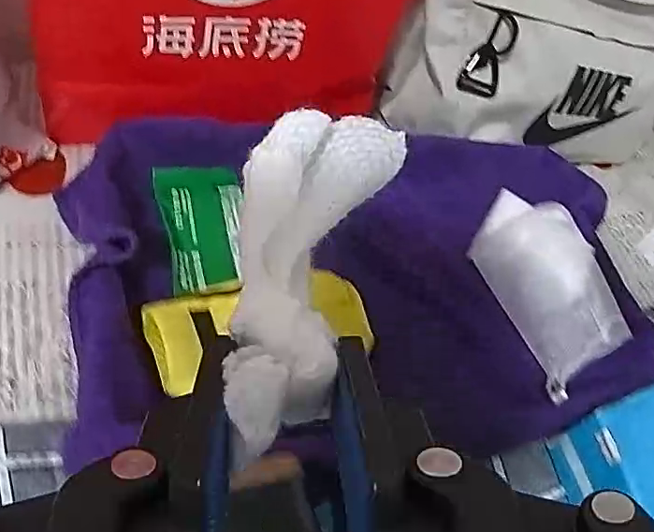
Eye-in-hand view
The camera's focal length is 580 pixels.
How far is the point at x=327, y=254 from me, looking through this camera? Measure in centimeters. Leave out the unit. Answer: 35.1
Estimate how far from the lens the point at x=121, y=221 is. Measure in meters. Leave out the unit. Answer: 0.288
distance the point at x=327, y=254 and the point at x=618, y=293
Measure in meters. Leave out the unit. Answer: 0.204
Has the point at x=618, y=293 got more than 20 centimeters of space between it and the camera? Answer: yes
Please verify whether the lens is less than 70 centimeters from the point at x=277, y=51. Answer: yes
